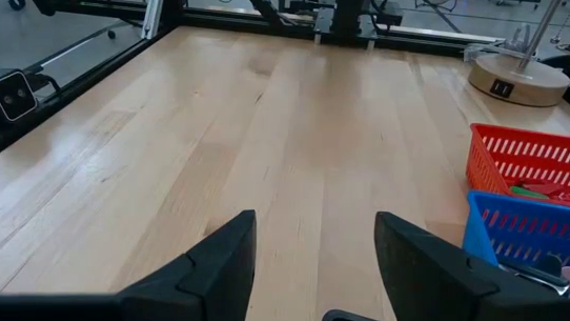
Q1. Guess how far pixel (212, 78) is from the lens. Use centimeters.
A1. 51.8 cm

Q2. What's the z-distance of pixel (454, 238) from the camera? Use centimeters.
A2. 28.9 cm

Q3. Given pixel (410, 241) and pixel (58, 159), return the one closer to the camera.
A3. pixel (410, 241)

Q4. Can you tell how far pixel (78, 173) is from the camera? Use centimeters.
A4. 32.3 cm

